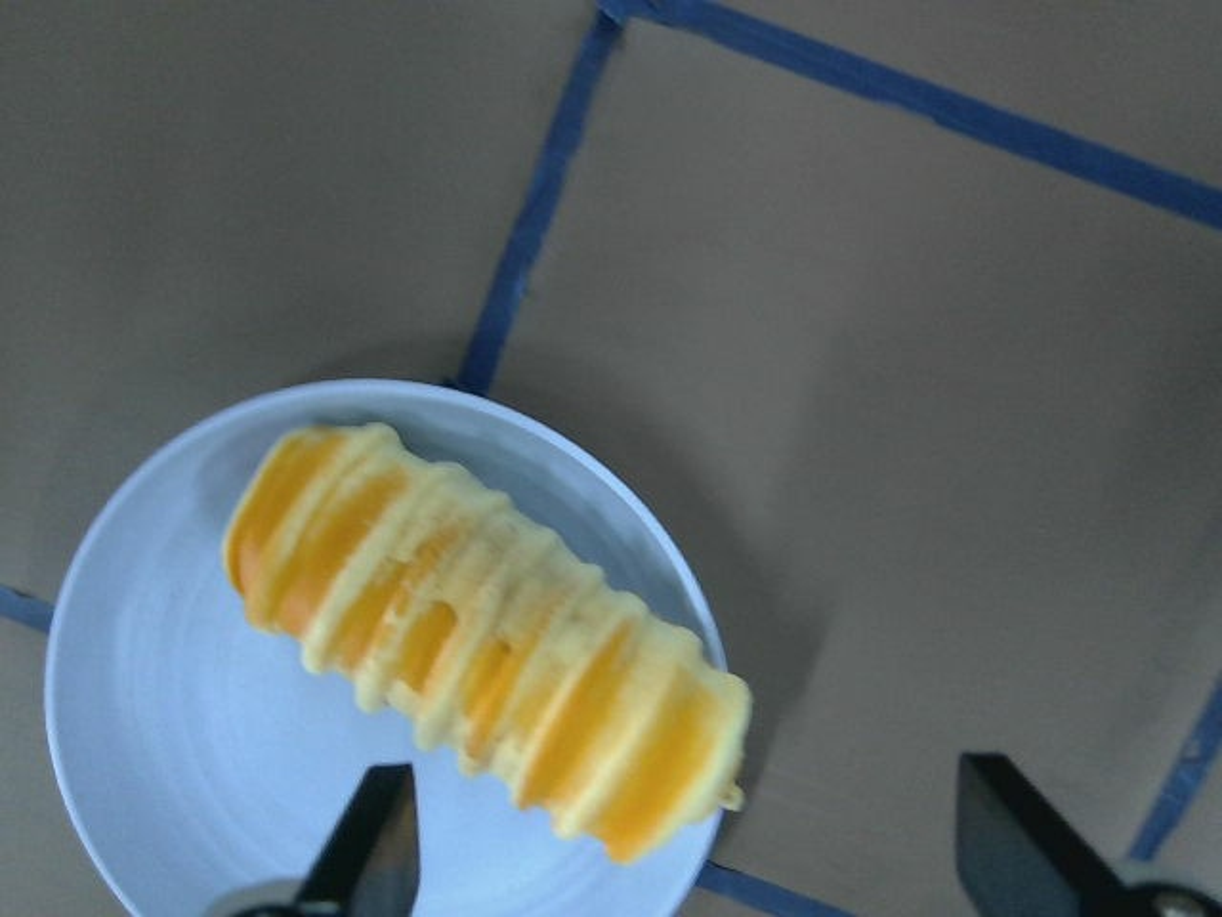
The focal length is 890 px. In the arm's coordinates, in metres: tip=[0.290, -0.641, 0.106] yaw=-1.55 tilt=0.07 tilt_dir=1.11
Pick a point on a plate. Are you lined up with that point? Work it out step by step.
Plate: pixel (210, 763)
Where the gripper would land: (681, 685)
Offset right in the image ≈ -0.148 m
Offset up in the image ≈ -0.041 m
Image right, in the arm's axes = (cos(yaw), sin(yaw)) = (cos(-1.55), sin(-1.55)) = (0.021, -1.000)
Image up, in the arm's axes = (-sin(yaw), cos(yaw)) = (1.000, 0.021)
Move = offset right × image right + offset up × image up = -0.148 × (0.021, -1.000) + (-0.041) × (1.000, 0.021) = (-0.044, 0.147) m
New position = tip + move = (0.290, -0.641) + (-0.044, 0.147) = (0.246, -0.494) m
Distance to move = √((-0.044)² + 0.147²) = 0.153 m
Lined up (within 0.02 m)? 0.153 ≥ 0.02, so no
